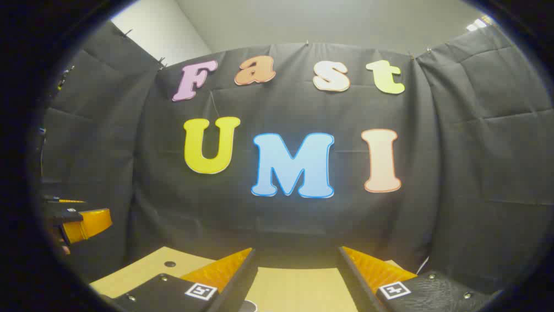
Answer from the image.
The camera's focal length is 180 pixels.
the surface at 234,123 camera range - 33.2 in.
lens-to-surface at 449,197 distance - 20.4 in.
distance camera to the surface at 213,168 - 31.9 in.
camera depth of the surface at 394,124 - 28.4 in.
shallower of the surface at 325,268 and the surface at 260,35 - The surface at 325,268.
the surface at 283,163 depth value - 30.4 in.
